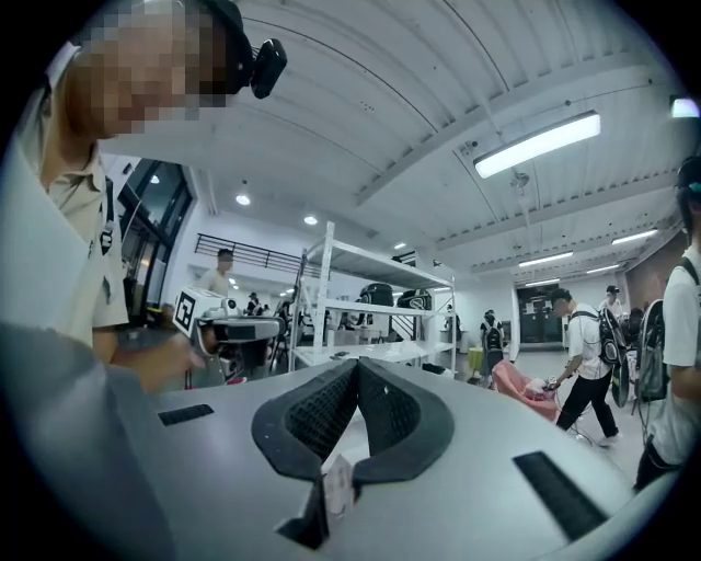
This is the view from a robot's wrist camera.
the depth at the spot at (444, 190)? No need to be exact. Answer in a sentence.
The spot at (444, 190) lies at roughly 1.8 m from the camera.

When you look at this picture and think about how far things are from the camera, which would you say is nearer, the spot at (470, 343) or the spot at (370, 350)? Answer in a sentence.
Comparing the spot at (470, 343) and the spot at (370, 350), the smaller distance from the camera belongs to the spot at (370, 350).

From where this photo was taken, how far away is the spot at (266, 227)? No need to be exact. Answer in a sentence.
The spot at (266, 227) is at a depth of 6.5 m.

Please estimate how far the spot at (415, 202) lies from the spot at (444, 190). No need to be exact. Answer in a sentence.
Measured in 3D, the distance from the spot at (415, 202) to the spot at (444, 190) is 0.4 m.

